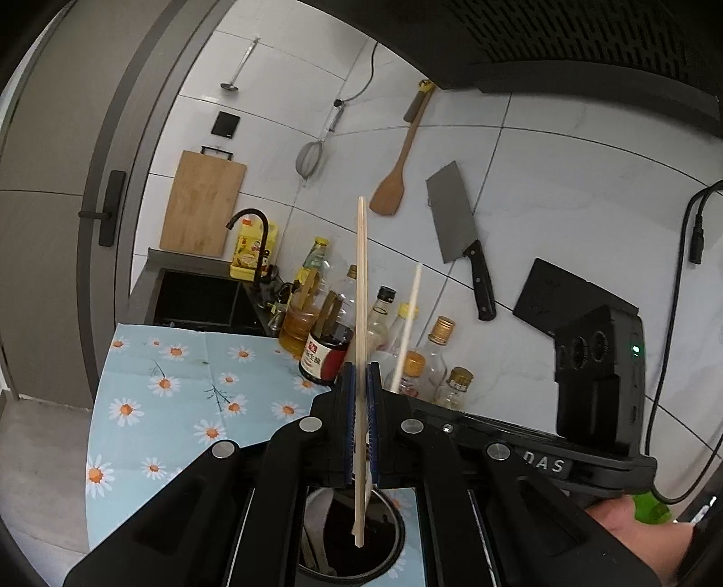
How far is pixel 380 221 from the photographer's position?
61.9 centimetres

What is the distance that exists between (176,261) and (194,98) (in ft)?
1.99

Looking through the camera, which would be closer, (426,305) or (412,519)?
(412,519)

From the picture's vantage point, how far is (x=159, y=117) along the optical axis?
0.61 metres

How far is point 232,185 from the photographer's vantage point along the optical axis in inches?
34.23

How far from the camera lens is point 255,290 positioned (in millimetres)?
927

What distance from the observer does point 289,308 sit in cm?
65.3

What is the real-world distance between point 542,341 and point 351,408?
0.34 metres

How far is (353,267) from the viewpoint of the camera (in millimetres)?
552

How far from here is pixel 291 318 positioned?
64.5cm

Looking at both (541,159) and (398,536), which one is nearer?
(398,536)

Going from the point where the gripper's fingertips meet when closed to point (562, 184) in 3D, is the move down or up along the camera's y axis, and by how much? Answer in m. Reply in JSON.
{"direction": "up", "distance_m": 0.208}

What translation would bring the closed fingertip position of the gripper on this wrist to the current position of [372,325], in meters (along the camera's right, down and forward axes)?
(0.016, 0.009, 0.383)

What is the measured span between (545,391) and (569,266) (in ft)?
0.57

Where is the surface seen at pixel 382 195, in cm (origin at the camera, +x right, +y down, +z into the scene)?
(4.4, -24.4, 60.6)

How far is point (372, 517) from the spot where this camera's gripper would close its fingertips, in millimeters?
155

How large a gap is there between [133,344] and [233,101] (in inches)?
33.81

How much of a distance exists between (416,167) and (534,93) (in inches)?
12.04

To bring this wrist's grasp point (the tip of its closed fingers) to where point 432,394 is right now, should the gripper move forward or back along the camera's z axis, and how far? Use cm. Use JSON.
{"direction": "forward", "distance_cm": 26.5}

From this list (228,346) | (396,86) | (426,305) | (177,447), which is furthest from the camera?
(396,86)

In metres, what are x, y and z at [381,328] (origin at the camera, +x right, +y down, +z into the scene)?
(0.033, 0.047, 0.509)

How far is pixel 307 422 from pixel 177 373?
480 mm

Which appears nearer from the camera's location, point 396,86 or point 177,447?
point 177,447

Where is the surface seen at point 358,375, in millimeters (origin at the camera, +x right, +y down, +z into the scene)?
(-2, 33, 124)

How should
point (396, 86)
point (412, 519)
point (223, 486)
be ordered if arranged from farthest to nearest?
point (396, 86), point (412, 519), point (223, 486)

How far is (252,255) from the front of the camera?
3.176 ft

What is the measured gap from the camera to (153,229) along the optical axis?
2.551ft
